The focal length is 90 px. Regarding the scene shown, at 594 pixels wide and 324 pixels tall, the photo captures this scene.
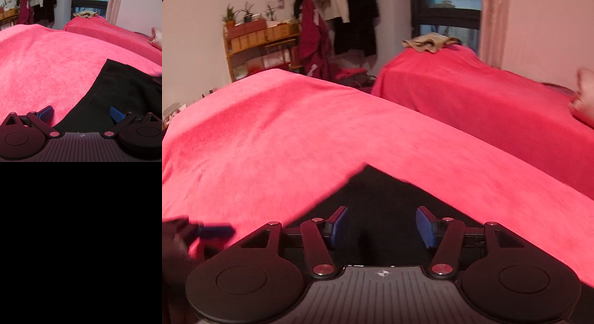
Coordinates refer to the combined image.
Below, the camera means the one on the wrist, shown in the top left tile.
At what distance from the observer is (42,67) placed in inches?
9.50

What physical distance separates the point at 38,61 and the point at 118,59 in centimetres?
26.2

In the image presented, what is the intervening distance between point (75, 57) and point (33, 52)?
0.161 metres

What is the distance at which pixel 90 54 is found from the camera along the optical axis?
30.1 centimetres

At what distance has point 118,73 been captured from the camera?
0.735 ft

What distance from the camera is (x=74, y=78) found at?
217 mm

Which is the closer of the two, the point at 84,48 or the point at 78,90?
the point at 78,90

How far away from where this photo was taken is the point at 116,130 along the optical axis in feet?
0.211

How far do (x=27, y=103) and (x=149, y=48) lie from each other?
0.910 metres

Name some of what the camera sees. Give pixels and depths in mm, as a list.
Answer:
- pink-red blanket (34, 64): 248 mm
- black pants (121, 90): 183 mm

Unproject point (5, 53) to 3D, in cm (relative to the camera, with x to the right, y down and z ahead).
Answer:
(-27.7, -10.6, 24.5)

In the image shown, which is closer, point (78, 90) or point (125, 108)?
point (125, 108)

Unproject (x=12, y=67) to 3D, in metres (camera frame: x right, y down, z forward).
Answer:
(-0.215, -0.046, 0.231)

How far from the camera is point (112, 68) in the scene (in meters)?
0.242

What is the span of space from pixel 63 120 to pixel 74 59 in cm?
19.3

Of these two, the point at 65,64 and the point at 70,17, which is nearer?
the point at 65,64

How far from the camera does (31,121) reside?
0.246 ft

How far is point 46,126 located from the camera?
71 mm
